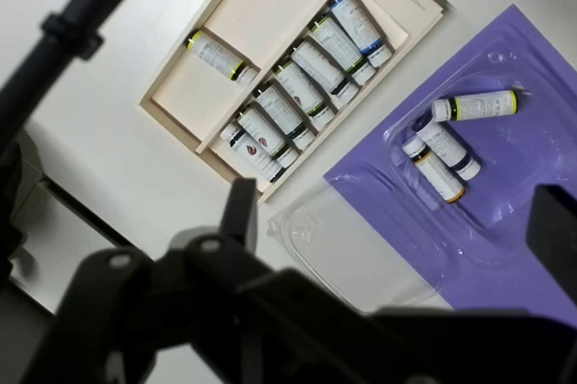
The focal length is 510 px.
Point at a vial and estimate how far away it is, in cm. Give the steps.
Pixel: (201, 44)
Endpoints: (189, 36), (252, 80)
Apparent size = √((252 - 189)² + (80 - 36)²) = 77 px
Real size ≈ 7.9 cm
Distance = focal length · real size / apparent size = 510 · 7.9 / 77 = 52.3 cm
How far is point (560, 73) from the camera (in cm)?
49.4
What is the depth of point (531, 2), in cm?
48.2
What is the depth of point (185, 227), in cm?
62.2
